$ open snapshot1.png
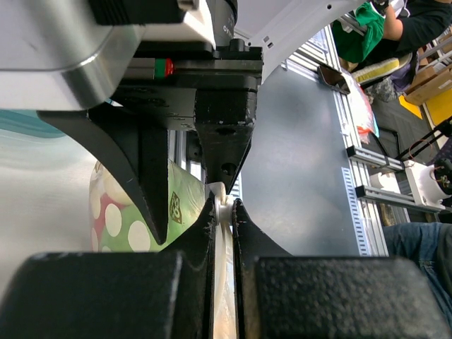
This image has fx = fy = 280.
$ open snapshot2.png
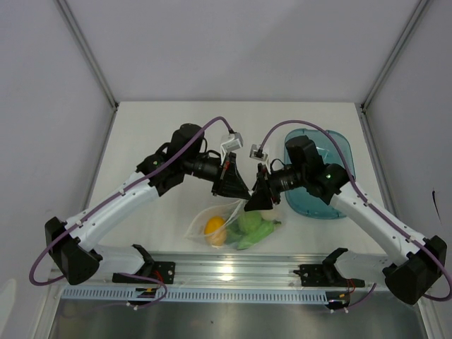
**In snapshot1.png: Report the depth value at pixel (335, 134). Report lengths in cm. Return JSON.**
{"result_cm": 79.8}

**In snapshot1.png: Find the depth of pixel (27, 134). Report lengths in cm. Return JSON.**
{"result_cm": 38.0}

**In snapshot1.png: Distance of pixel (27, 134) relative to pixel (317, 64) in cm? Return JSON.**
{"result_cm": 82.9}

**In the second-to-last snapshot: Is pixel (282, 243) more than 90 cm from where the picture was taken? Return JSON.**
{"result": false}

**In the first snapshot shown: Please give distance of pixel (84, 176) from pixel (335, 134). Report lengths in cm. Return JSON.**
{"result_cm": 66.6}

